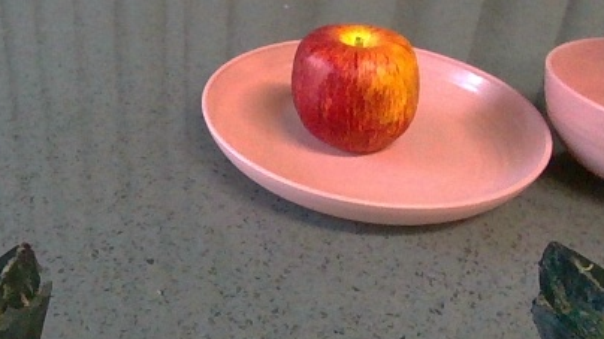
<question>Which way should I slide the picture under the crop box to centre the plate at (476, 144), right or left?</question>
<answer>left</answer>
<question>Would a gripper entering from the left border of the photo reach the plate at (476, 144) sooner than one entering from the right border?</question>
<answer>no</answer>
